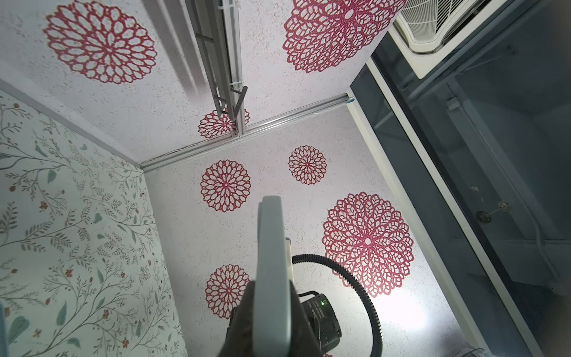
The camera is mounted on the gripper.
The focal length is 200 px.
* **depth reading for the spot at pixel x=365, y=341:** 29.1 in
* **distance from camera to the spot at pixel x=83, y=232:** 15.2 in
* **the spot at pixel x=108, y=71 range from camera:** 16.9 in
